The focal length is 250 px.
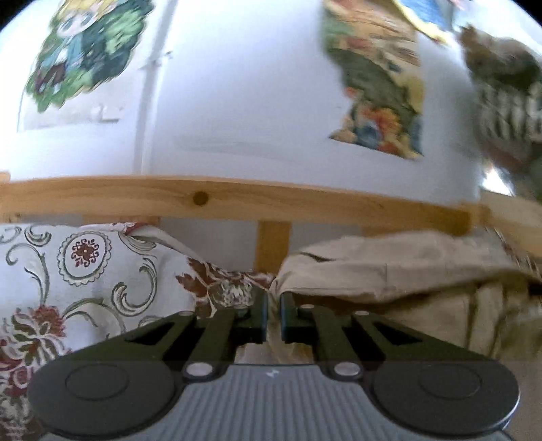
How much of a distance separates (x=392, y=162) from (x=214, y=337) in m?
0.504

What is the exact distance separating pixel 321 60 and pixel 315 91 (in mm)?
71

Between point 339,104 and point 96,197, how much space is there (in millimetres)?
431

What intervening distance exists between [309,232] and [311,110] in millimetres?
216

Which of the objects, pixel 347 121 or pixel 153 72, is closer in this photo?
pixel 153 72

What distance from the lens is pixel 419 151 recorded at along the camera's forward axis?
0.475 meters

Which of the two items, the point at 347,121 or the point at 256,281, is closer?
the point at 256,281

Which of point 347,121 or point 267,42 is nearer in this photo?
point 267,42

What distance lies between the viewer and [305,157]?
16.36 inches

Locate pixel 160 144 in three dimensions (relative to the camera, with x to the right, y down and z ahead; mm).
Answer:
(-178, -144, 350)

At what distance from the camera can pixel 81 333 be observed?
0.557 feet

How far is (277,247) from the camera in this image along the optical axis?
37.4 cm

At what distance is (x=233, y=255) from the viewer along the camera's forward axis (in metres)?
0.367

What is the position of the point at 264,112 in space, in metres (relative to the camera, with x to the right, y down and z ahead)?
(-0.016, -0.204, 0.381)

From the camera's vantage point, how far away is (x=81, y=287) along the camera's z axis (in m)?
0.198

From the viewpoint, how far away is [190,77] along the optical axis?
1.096 ft

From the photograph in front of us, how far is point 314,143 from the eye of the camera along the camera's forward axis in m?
0.415

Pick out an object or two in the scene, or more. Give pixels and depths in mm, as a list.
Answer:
- floral bedspread (84, 271): 210 mm
- white wall (236, 101): 365 mm
- pale wooden rail (236, 200): 339 mm
